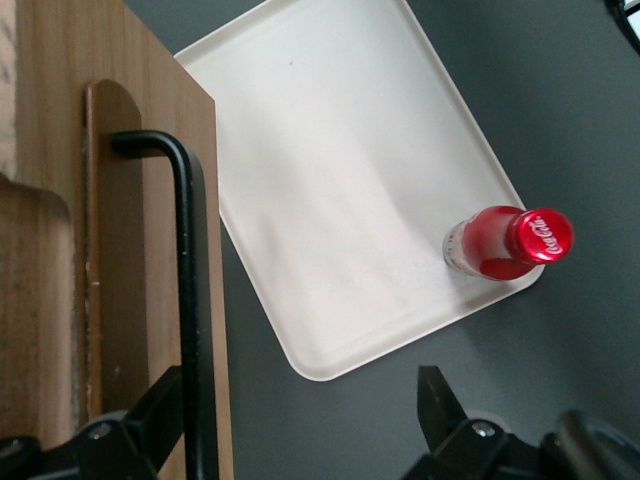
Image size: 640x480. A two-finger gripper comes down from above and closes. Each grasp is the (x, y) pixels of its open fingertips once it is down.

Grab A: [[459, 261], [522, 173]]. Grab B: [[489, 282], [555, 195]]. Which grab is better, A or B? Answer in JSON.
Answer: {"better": "B", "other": "slips"}

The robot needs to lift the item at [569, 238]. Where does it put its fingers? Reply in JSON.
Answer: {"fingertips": [[515, 197], [530, 282]]}

